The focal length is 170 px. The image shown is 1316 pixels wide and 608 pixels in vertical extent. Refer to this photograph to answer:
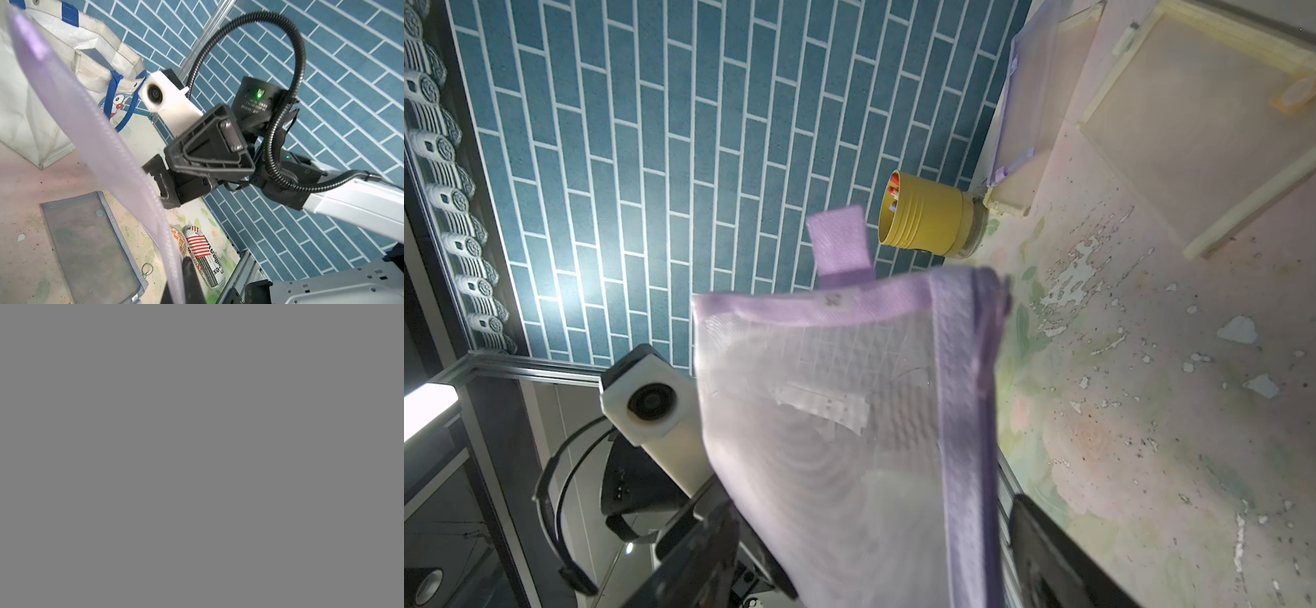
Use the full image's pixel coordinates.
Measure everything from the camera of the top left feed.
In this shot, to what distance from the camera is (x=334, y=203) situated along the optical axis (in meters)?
0.24

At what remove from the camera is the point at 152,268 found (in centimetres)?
35.1

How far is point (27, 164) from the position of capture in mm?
301

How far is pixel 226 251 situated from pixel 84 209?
0.47 m

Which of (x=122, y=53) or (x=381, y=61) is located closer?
(x=122, y=53)

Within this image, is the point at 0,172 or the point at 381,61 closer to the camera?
the point at 0,172

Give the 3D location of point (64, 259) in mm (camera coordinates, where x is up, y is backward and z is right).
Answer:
(-169, -254, -233)

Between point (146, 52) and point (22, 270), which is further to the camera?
point (146, 52)

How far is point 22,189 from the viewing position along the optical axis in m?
0.27

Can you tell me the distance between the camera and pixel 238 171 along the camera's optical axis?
14.0 centimetres

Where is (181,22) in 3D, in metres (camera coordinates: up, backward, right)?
(0.428, -0.627, -0.078)

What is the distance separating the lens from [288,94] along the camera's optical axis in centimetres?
20.6

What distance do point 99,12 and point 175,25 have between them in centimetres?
25.8

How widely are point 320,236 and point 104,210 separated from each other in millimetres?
646

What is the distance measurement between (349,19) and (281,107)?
528 mm

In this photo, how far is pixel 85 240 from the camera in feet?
0.96

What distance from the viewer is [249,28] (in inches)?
26.00

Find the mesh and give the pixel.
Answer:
(102,148)
